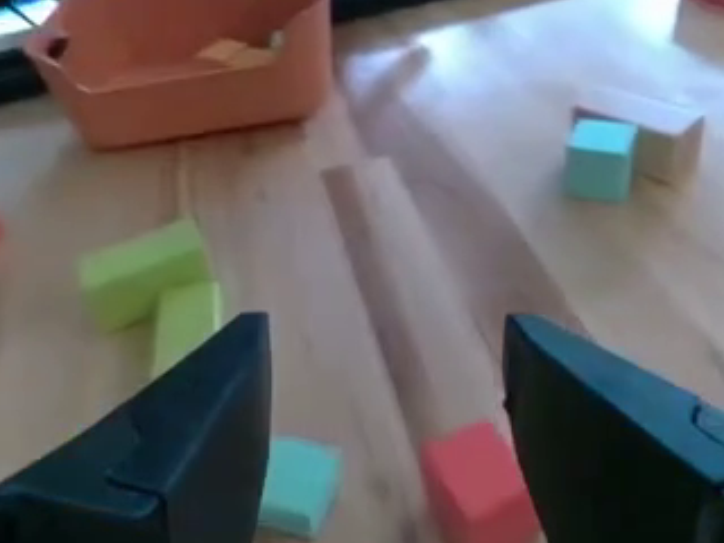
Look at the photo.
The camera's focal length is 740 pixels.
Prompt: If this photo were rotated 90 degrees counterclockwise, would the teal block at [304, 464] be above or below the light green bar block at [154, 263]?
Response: Above.

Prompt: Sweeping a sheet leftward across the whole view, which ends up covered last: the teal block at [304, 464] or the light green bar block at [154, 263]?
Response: The light green bar block.

